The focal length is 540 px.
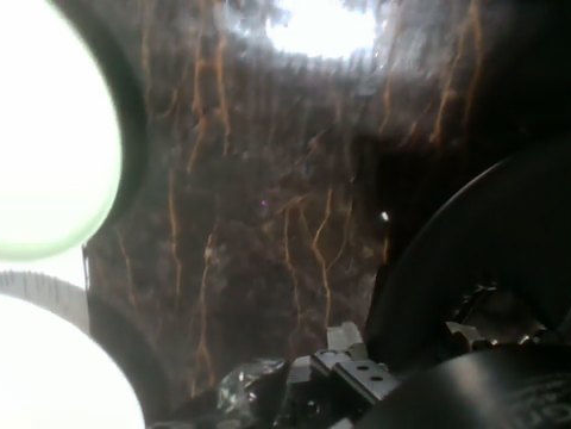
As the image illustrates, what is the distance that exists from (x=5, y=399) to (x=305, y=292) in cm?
27.7

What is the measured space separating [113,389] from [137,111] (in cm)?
21.3

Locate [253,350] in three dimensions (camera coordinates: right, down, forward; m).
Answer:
(-0.024, 0.103, 0.406)

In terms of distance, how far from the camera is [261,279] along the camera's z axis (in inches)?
14.97

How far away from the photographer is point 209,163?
0.35 metres

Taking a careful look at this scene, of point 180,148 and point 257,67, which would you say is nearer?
point 257,67

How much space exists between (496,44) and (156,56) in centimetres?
19.7

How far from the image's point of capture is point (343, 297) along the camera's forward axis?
14.73 inches

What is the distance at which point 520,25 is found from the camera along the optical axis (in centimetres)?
28.6

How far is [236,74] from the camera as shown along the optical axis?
325mm

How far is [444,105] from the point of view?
31.0 centimetres

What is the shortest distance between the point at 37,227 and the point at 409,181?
0.847 feet

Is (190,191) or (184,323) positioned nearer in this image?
(190,191)

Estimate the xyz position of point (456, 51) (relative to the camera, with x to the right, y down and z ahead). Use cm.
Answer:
(9.5, -9.0, 29.7)

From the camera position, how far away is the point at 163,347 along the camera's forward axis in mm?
421

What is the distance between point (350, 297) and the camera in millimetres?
373

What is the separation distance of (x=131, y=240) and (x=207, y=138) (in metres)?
0.10

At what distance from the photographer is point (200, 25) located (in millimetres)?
318

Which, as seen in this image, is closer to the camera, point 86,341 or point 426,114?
point 426,114

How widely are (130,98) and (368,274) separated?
0.629ft

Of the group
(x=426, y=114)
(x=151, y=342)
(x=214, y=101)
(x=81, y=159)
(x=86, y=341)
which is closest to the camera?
(x=426, y=114)

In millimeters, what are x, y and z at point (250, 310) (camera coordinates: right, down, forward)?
(-25, 70, 392)

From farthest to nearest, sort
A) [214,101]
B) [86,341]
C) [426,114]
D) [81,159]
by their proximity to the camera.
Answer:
[86,341] → [81,159] → [214,101] → [426,114]
